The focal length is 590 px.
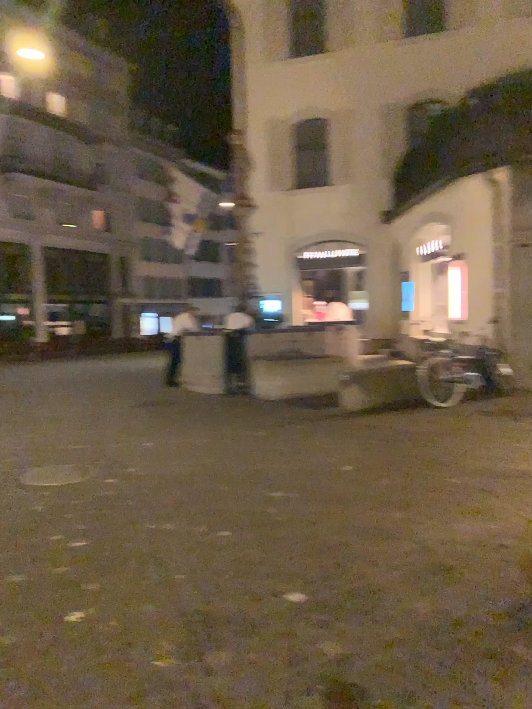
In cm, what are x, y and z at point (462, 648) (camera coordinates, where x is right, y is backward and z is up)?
(87, -258, -132)

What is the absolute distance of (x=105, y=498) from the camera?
488cm

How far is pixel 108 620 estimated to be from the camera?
2986 mm

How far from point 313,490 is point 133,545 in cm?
149

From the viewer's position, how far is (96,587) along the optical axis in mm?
3346

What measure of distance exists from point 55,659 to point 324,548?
1.66 m

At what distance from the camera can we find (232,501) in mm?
4629

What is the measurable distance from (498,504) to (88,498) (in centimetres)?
320

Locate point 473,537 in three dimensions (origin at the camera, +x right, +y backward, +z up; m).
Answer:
(1.30, -3.66, -1.18)

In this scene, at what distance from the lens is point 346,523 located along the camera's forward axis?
4.02 meters

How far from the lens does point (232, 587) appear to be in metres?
3.27

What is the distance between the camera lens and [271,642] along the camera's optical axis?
2732 mm

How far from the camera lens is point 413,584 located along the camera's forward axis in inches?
124

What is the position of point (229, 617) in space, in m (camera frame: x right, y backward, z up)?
(-0.18, -2.97, -1.37)

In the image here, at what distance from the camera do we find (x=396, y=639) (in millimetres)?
2684
